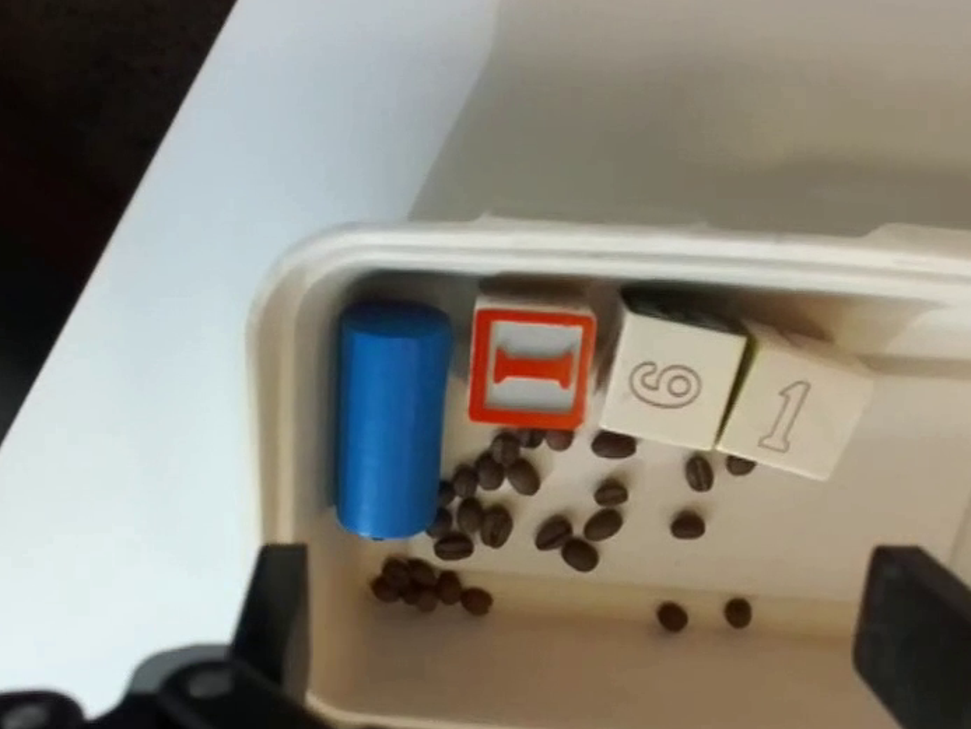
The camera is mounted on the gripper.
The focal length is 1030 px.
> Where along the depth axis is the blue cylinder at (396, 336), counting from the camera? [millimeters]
259 mm
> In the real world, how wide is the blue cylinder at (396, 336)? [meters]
0.029 m
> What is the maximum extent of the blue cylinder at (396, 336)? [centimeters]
6.4 cm
